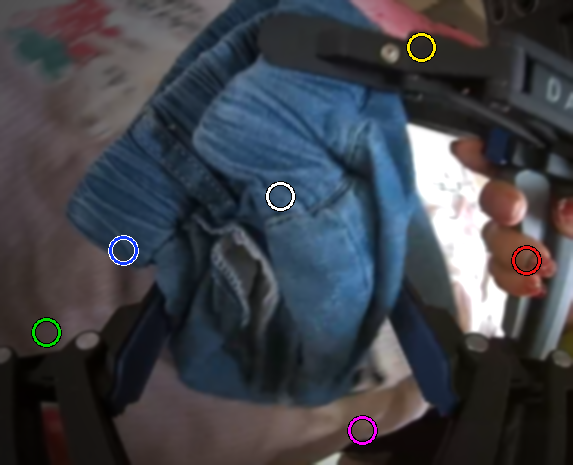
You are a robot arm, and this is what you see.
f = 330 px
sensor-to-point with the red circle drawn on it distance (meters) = 0.129
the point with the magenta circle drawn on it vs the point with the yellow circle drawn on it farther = point with the magenta circle drawn on it
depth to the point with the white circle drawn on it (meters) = 0.091
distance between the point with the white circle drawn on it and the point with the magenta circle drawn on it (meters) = 0.190
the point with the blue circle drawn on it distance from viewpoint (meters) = 0.107
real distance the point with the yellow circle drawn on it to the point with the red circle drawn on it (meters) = 0.116
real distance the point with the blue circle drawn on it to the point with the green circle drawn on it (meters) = 0.047
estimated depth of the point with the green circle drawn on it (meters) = 0.095
